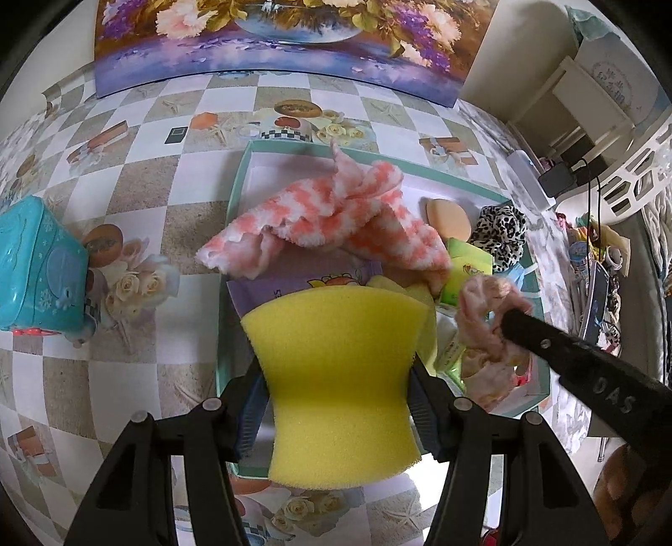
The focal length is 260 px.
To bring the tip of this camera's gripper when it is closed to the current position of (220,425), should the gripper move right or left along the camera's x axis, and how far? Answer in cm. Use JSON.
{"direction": "left", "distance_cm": 3.7}

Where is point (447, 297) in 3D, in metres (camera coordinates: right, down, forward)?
(0.086, 0.007, 0.186)

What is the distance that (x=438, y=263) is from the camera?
0.579 ft

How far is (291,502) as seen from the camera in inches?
5.23

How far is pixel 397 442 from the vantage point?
0.089m

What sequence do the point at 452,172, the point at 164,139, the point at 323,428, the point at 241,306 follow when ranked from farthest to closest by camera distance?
1. the point at 452,172
2. the point at 164,139
3. the point at 241,306
4. the point at 323,428

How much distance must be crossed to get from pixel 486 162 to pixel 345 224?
0.317 m

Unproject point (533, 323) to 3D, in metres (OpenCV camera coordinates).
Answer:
(0.112, 0.019, 0.113)

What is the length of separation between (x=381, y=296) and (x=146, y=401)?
0.167 m

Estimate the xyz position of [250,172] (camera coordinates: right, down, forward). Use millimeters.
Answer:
(-69, -95, 188)

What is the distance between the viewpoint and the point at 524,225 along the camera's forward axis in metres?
0.208

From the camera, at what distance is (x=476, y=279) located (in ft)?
0.470

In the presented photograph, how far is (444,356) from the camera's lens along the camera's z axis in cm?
18.6

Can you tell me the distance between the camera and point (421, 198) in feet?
0.773

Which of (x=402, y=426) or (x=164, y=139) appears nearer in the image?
(x=402, y=426)

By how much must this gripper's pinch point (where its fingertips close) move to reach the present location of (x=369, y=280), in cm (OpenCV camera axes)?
(2.3, -4.0, 4.1)

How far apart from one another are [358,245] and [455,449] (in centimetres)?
12.9

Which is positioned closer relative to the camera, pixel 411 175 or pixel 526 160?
pixel 411 175

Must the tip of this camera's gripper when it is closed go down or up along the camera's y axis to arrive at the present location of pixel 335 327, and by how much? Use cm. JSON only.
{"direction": "up", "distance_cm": 2.0}

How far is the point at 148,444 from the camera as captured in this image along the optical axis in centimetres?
5.1

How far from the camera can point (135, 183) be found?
6.58 inches

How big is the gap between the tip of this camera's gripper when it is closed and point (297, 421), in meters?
0.044

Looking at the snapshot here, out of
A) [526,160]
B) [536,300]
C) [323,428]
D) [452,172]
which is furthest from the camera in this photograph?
[526,160]

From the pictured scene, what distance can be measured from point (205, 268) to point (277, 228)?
0.246ft

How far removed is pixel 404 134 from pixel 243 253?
251mm

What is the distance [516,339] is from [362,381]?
98mm

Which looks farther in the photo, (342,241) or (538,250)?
(538,250)
